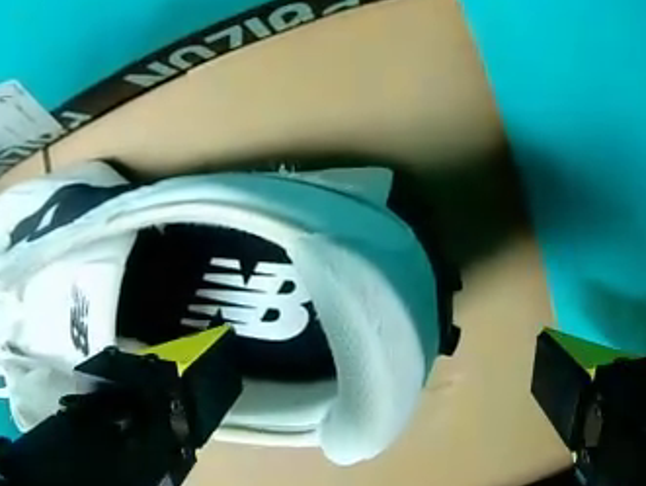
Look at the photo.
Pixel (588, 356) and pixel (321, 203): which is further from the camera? Pixel (321, 203)
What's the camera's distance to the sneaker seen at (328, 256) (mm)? About 85 mm
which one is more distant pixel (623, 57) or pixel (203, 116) Pixel (203, 116)
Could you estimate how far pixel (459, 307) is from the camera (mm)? About 181 mm
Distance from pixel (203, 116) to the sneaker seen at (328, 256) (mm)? About 138 mm
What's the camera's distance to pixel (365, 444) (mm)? About 87 mm
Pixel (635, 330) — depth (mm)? About 97 mm
